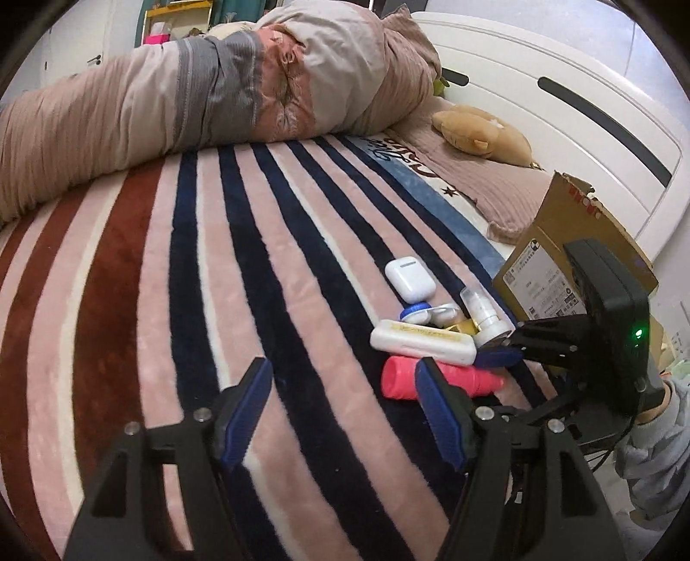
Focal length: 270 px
- From where the camera sits, does pixel (271, 69) lie nearer than pixel (460, 328)? Answer yes or no.
- No
- From where the camera sits, does pixel (265, 352) lie nearer than pixel (467, 102)? Answer yes or no.
- Yes
- From where the camera sits, does pixel (490, 266) lie nearer than pixel (253, 508)? Answer yes or no.
- No
- How far off is pixel (404, 497) from whoever took this picture?
- 13.8 centimeters
